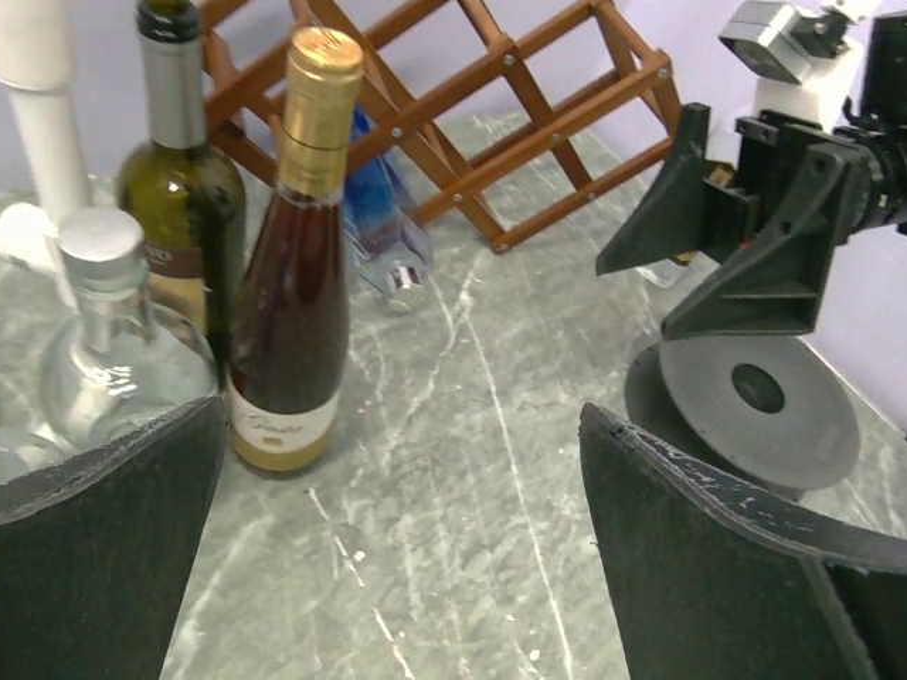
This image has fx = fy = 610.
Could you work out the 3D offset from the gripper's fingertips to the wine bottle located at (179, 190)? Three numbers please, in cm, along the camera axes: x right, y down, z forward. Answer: [-13.1, -10.2, 18.9]
